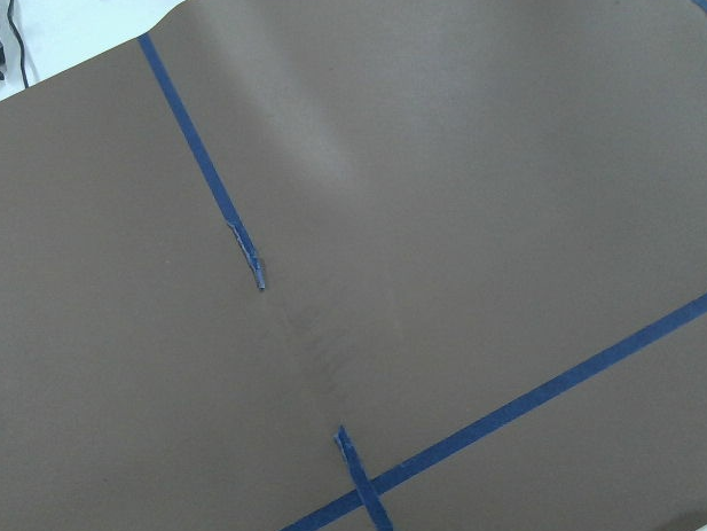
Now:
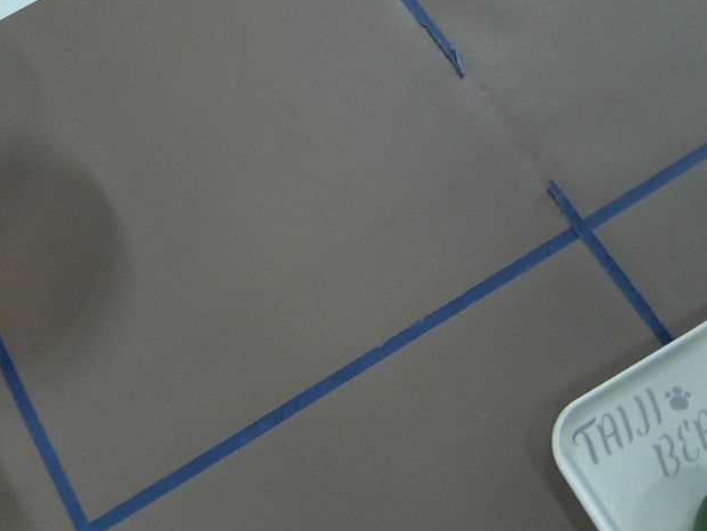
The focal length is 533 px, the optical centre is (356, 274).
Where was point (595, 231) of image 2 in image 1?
[382, 497]
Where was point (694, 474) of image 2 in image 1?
out of view
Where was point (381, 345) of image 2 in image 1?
out of view
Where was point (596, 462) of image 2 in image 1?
out of view
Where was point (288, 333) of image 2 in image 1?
out of view
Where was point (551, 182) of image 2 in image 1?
[340, 429]
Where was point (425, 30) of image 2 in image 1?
[232, 232]
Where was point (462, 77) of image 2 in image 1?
[261, 291]
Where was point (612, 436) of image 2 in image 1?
out of view
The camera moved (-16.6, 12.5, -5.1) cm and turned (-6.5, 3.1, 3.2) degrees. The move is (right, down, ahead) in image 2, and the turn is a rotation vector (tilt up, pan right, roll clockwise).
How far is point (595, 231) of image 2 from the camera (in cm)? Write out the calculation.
Same point in image 1: (382, 497)
Lens distortion: small
With the camera's turn undone = (382, 497) rotated by (6.5, -3.1, -3.2) degrees = (363, 428)
Shift in x = 363 - 595 = -232 px
Pixels from centre = 363 - 356 = 7 px
Depth = (focal length × move right - pixels from centre × move ahead) / shift = (533 × (-16.6) - 7 × (-5.1)) / (-232) = (-8847.8 - (-35.7)) / (-232) = -8812.1 / (-232) = 38.0 cm
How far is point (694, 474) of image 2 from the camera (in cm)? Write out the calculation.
Same point in image 1: out of view, so can't triangulate
Depth ≈ 33.8 cm
